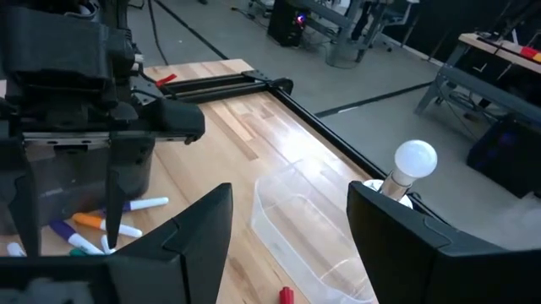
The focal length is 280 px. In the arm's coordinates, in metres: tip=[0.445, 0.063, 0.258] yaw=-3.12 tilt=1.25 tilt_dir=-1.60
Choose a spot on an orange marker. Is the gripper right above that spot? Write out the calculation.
Orange marker: pixel (83, 219)
Where the gripper would land: below the image
Error right in the image ≈ -0.209 m
Error up in the image ≈ 0.138 m
Image right, in the arm's axes = (cos(yaw), sin(yaw)) = (cos(-3.12), sin(-3.12)) = (-1.000, -0.022)
Image up, in the arm's axes = (-sin(yaw), cos(yaw)) = (0.022, -1.000)
Move = error right × image right + error up × image up = -0.209 × (-1.000, -0.022) + 0.138 × (0.022, -1.000) = (0.212, -0.133) m
Goal = tip + move = (0.445, 0.063) + (0.212, -0.133) = (0.657, -0.070) m
Length of the move = √(0.212² + (-0.133)²) = 0.250 m
Lined up (within 0.02 m)? 0.250 ≥ 0.02, so no
